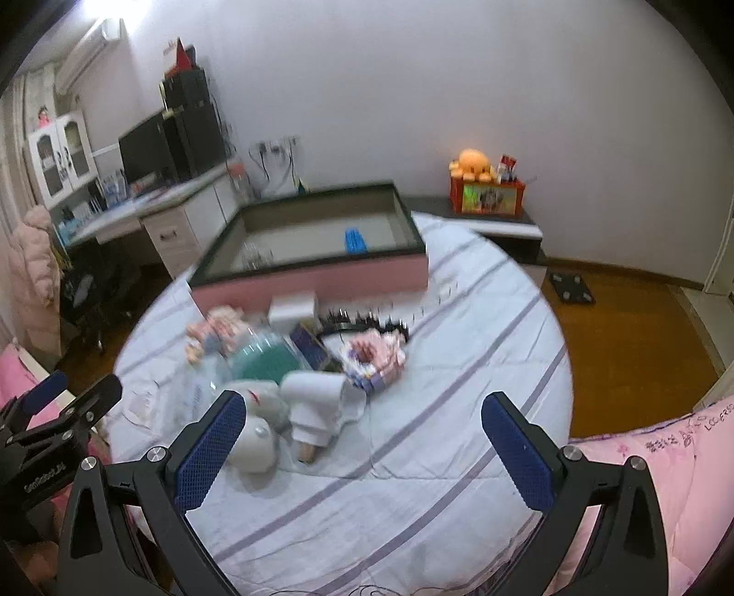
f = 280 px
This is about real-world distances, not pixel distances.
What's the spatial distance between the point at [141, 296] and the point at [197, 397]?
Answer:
2213 mm
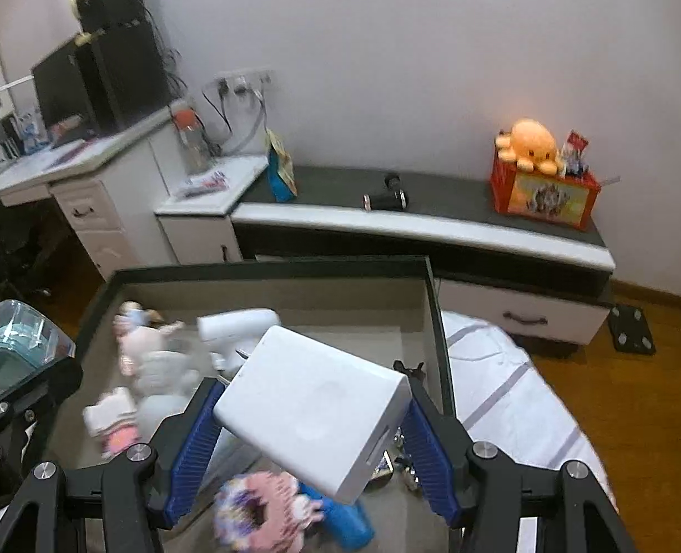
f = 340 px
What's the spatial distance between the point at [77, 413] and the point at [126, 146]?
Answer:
955 mm
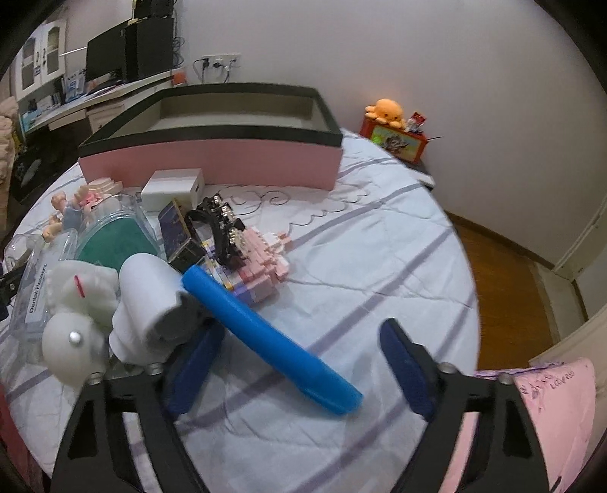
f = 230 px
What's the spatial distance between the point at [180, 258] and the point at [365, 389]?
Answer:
120 mm
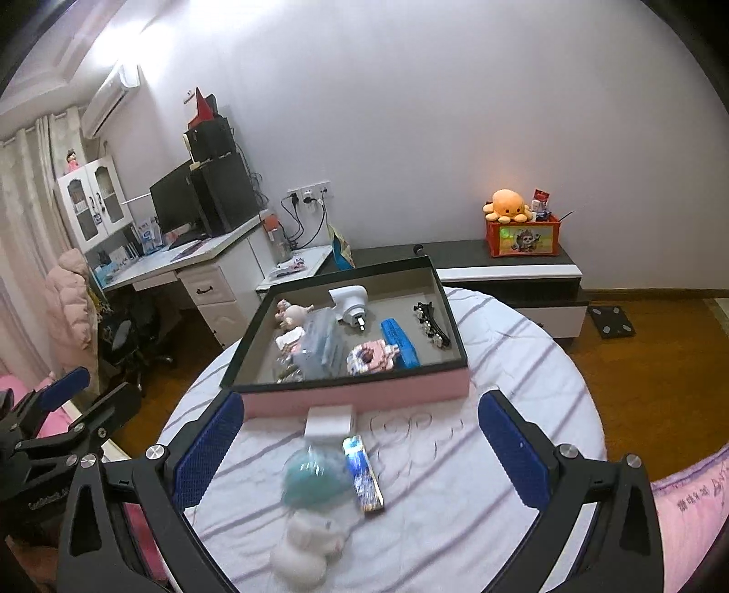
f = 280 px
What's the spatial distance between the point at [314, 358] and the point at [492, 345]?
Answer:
218 mm
